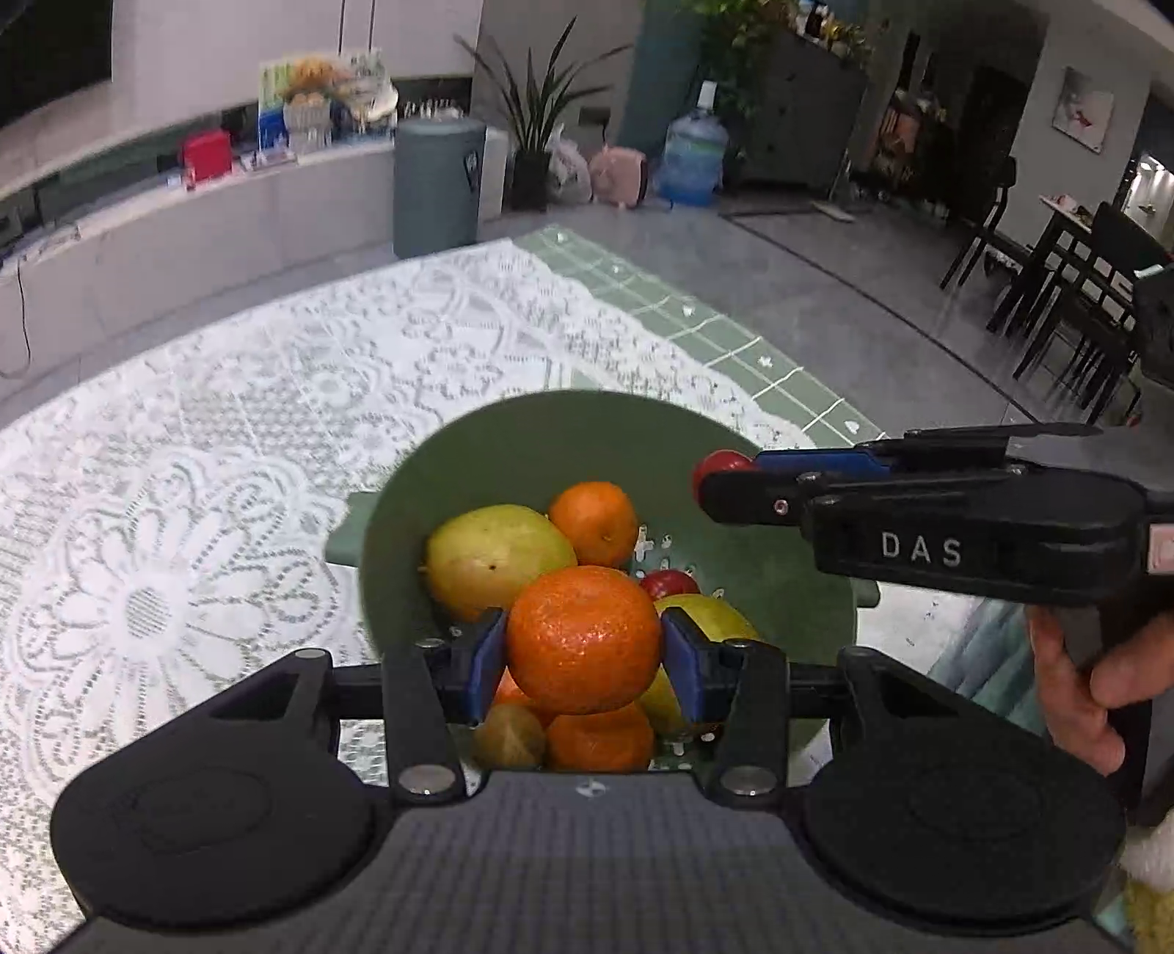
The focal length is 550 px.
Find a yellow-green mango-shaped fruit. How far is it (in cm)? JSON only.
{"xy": [496, 558], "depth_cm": 22.0}
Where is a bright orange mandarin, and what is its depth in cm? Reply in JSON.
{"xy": [584, 637], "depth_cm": 13.2}
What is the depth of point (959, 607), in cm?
31.4
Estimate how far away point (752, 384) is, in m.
0.450
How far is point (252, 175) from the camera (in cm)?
105.4
